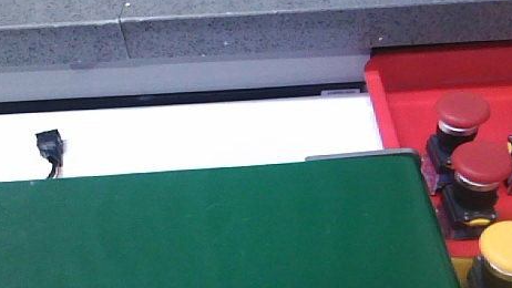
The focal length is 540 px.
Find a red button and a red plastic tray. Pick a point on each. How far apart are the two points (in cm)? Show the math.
Red button: at (462, 110), depth ≈ 39.2 cm
Red plastic tray: at (408, 79), depth ≈ 52.5 cm
Difference in the image plane ≈ 5.7 cm
Depth difference = 52.5 - 39.2 = 13.3 cm
Distance = √(difference in the image plane² + depth difference²) = √(5.7² + 13.3²) = 14.5 cm
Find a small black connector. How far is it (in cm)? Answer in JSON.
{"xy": [51, 145], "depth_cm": 49.8}
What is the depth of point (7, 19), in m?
0.487
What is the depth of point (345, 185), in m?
0.359
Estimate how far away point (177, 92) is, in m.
0.553
